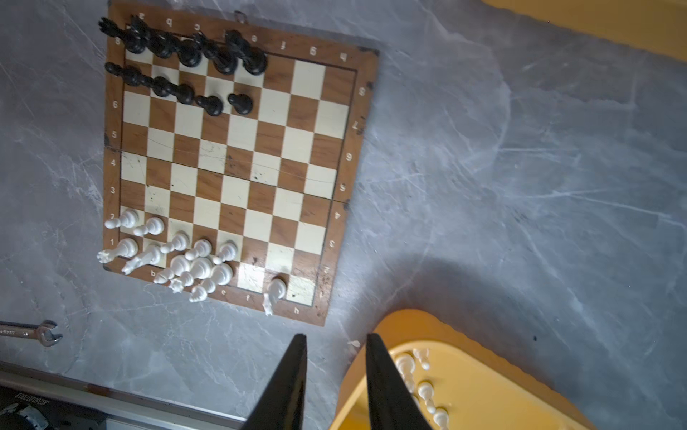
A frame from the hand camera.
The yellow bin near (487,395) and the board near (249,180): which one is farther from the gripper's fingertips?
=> The yellow bin
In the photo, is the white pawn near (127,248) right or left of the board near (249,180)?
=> Left
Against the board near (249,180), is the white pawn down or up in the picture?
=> Down
